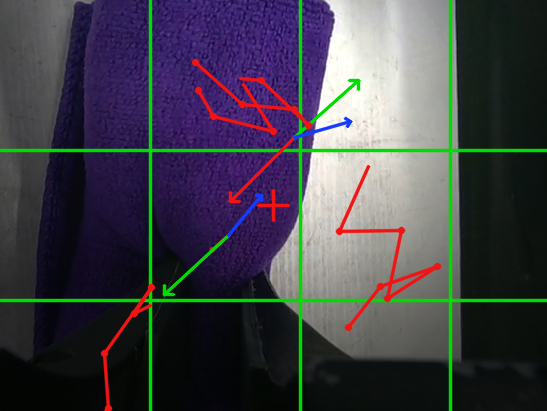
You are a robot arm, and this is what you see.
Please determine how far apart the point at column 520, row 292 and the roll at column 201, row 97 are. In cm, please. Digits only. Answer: 32.1
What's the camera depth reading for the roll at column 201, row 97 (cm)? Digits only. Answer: 11.5
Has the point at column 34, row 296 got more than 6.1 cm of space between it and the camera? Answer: Yes
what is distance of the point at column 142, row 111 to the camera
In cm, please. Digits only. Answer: 11.5
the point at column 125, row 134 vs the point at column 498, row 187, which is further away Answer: point at column 498, row 187
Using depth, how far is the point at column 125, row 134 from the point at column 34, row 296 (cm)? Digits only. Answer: 6.5
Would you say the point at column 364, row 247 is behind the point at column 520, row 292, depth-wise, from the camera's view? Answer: No
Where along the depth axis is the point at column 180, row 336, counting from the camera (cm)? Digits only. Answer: 8.4
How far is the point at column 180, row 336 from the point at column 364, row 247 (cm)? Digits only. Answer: 17.3
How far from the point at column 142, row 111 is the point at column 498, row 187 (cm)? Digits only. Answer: 28.4
